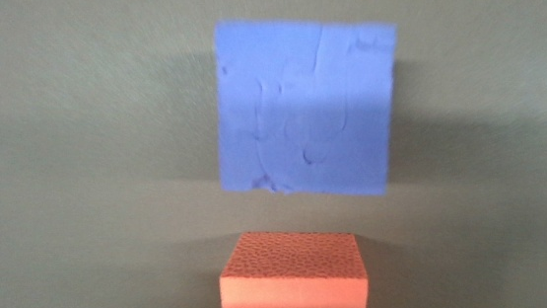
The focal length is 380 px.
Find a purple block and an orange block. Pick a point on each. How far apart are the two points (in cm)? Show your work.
Purple block: pixel (306, 88), depth: about 13.5 cm
Orange block: pixel (294, 288), depth: about 14.9 cm
Difference in the image plane: about 7.4 cm
Depth difference = 14.9 - 13.5 = 1.4 cm
Straight-line distance = sqrt(difference in the image plane^2 + depth difference^2) = sqrt(7.4^2 + 1.4^2) = 7.5 cm
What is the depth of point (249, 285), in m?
0.148
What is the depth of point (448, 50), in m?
0.186
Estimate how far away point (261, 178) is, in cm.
14.3
